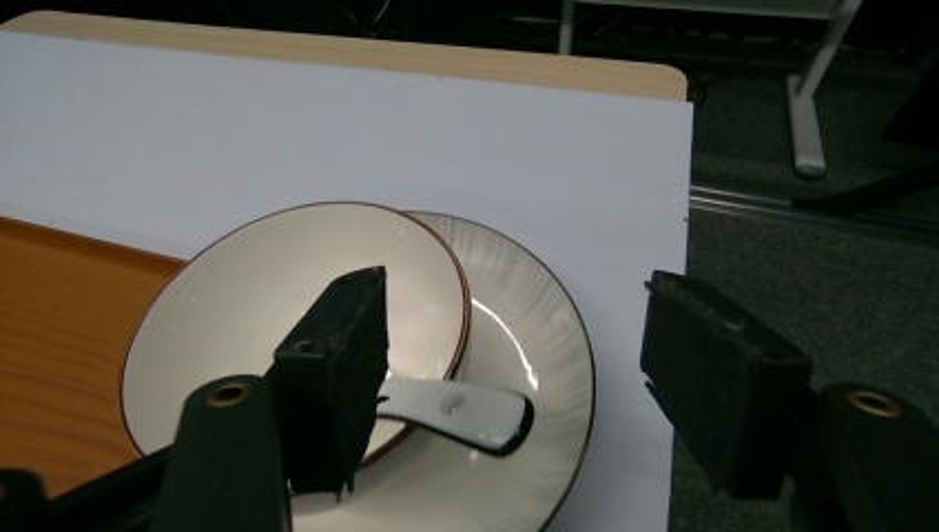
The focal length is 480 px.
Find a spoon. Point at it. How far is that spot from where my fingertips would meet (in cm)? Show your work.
Where the fingertips would meet: at (506, 294), depth ≈ 11.2 cm
Spoon: at (461, 411), depth ≈ 12.4 cm
Forward = object depth - fingertip depth = 12.4 - 11.2 = 1.2 cm
Right of the fingertips ≈ -1.1 cm
Down from the fingertips ≈ 3.1 cm
Total distance = √(forward² + right² + down²) = √(1.2² + (-1.1)² + 3.1²) = 3.5 cm
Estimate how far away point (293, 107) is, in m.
0.388
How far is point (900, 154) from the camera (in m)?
1.386
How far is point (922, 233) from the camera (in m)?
1.187
